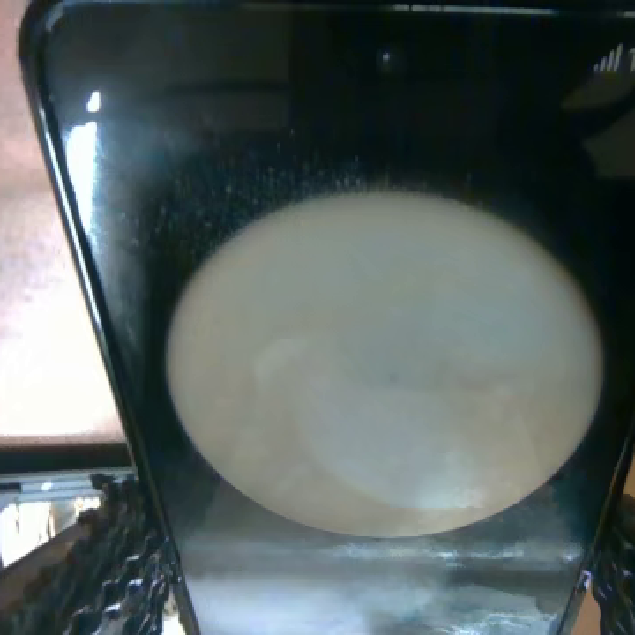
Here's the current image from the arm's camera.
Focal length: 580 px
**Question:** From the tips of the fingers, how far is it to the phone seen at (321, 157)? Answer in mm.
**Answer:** 62 millimetres.

